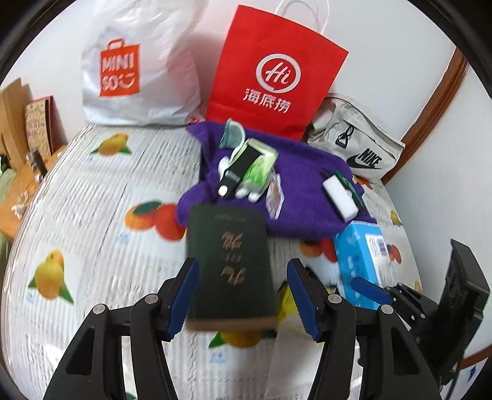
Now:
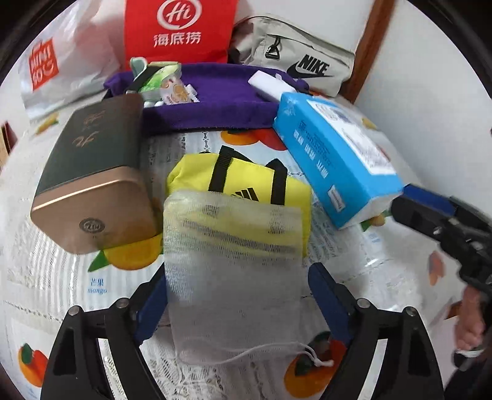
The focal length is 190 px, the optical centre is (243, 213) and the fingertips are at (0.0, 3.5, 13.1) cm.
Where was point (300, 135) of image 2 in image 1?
[352, 262]
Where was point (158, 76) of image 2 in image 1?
[260, 166]
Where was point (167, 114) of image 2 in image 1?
[272, 227]
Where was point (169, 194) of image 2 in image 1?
[285, 317]
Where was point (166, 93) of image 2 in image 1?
[264, 188]
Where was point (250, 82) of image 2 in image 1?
[324, 186]
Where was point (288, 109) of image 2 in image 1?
[351, 238]
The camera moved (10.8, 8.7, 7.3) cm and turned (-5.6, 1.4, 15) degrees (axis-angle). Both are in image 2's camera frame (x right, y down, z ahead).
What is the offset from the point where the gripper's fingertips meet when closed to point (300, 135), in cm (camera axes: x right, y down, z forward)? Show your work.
In image 1: (352, 262)
Lens distortion: too large to triangulate
Estimated depth ≈ 17.9 cm
Right of the camera ≈ 6.0 cm
Down from the camera ≈ -8.2 cm
Offset = (right, down, depth) − fingertips = (6.0, -8.2, 17.9) − (0.0, 3.5, 13.1) = (6.0, -11.7, 4.8) cm
Between the fingers? no
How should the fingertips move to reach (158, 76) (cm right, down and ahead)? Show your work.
In image 1: (260, 166)
Lens distortion: too large to triangulate
Estimated depth ≈ 18.1 cm
Right of the camera ≈ -11.1 cm
Down from the camera ≈ -18.1 cm
Offset = (right, down, depth) − fingertips = (-11.1, -18.1, 18.1) − (0.0, 3.5, 13.1) = (-11.1, -21.6, 5.0) cm
Between the fingers? no
